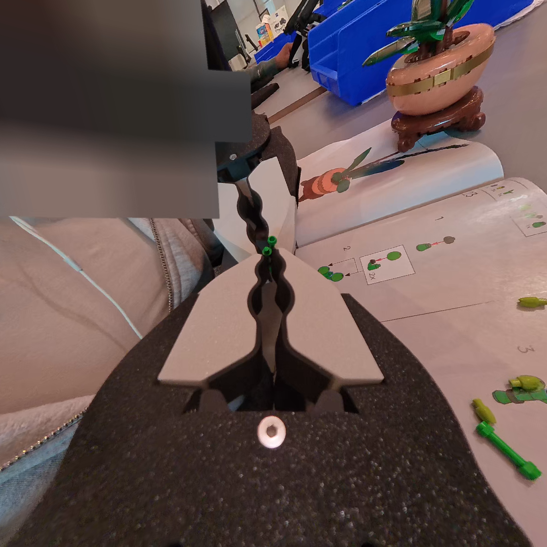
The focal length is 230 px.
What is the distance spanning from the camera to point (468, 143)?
0.205 metres

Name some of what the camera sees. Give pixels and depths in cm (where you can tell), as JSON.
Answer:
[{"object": "stem", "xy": [267, 251]}, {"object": "booklet", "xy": [444, 325], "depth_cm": 13.3}, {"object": "green bar", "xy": [507, 451], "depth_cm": 9.2}, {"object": "built plant pot model", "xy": [438, 77], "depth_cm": 19.3}]

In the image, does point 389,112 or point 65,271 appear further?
point 389,112

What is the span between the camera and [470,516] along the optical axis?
0.039 metres

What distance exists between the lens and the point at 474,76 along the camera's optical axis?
0.196m

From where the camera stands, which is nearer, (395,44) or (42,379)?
(42,379)

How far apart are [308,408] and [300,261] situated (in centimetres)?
9.0

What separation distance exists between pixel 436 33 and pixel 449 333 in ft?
0.782

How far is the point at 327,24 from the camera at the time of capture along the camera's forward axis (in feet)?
1.494

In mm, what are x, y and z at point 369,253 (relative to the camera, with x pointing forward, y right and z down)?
(187, 78, -16)

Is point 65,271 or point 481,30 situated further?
point 481,30

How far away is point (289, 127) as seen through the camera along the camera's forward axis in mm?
497

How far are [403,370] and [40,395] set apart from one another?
18.4 cm

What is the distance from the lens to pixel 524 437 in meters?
0.095

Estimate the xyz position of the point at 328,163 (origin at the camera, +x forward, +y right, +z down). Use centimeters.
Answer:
(31.5, 7.6, -15.2)

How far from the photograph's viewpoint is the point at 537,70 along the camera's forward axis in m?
0.236

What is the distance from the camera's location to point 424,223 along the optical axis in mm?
181

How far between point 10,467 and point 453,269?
253mm
